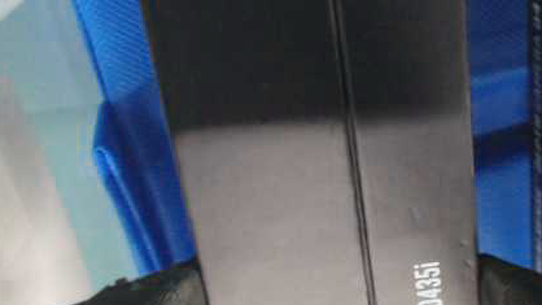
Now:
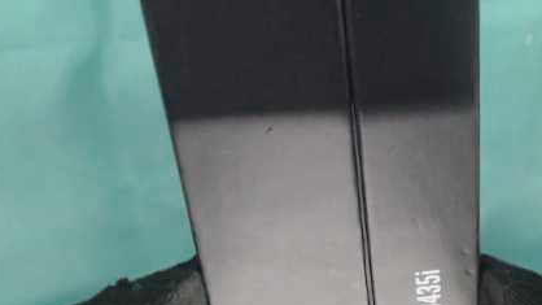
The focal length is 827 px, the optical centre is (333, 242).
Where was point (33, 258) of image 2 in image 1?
out of view
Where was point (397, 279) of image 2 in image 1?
moved
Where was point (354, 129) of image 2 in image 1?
moved
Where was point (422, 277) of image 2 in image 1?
moved
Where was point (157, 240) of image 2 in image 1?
out of view
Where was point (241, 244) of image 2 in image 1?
moved
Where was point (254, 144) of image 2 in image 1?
moved
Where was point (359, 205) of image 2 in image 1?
moved
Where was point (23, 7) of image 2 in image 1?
out of view
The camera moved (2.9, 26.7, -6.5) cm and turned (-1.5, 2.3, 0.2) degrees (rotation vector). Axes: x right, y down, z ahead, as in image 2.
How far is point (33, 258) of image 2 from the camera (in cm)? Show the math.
Match in image 1: out of view, so can't triangulate
Depth by eye ≈ 50.6 cm
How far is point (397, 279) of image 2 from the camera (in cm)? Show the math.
Match in image 1: it moved, so can't triangulate
Depth by eye ≈ 15.2 cm
